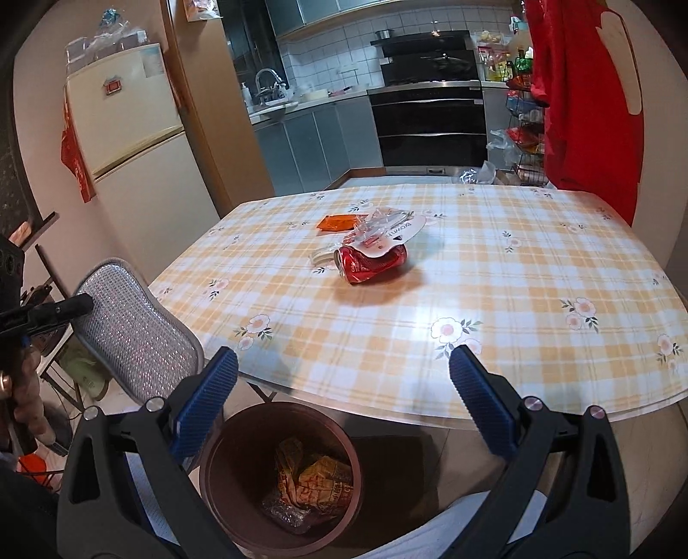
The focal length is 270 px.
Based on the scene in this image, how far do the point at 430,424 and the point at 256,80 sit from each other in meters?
2.415

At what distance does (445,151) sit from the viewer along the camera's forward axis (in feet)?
6.026

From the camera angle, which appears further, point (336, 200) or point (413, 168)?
point (413, 168)

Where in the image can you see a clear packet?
[387,230]

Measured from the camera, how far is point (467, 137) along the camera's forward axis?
167.2cm

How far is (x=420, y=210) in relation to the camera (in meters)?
0.544

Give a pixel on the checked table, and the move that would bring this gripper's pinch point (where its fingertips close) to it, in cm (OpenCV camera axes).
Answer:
[495, 301], offset (19.6, -0.3, 17.9)

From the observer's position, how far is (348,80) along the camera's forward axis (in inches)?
85.84

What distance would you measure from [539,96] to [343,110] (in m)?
1.775

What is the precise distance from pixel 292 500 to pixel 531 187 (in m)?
0.861

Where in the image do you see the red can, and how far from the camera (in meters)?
(371, 263), 0.364 meters

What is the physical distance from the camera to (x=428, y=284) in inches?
14.37

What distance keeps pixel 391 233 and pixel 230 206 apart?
1.029 meters

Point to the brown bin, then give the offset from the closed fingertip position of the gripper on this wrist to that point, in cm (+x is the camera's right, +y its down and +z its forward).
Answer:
(241, 447), offset (-18.6, 27.0, 24.5)

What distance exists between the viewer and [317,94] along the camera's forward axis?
193.3 centimetres

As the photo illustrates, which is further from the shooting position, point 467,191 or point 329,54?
point 329,54

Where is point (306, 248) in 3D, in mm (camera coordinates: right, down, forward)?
(-76, -55, 521)

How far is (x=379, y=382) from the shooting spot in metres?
0.267

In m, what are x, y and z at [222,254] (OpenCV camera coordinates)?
(-0.297, -0.052, 0.596)

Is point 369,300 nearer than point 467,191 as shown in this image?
Yes

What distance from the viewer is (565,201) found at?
1.491 ft
